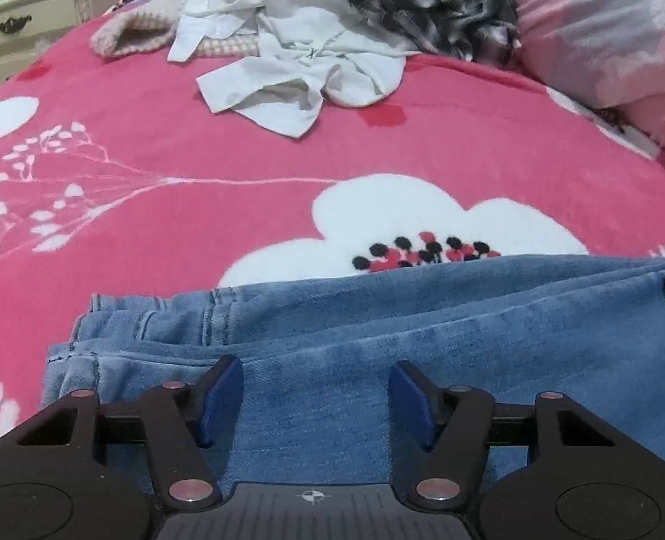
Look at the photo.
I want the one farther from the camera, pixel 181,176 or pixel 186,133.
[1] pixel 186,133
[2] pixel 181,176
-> [1] pixel 186,133
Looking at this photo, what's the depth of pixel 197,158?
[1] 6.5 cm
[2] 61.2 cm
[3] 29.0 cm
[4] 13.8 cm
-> [3] 29.0 cm
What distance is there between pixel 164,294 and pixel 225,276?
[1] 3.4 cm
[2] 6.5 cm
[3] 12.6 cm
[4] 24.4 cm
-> [1] 3.4 cm
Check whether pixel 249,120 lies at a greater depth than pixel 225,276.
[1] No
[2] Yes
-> [2] Yes
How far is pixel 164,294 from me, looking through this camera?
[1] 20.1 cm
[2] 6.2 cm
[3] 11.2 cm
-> [1] 20.1 cm
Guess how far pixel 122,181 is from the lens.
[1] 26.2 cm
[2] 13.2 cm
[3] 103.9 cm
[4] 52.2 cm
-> [1] 26.2 cm
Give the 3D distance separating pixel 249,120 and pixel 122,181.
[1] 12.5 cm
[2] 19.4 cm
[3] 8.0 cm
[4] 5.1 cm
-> [1] 12.5 cm
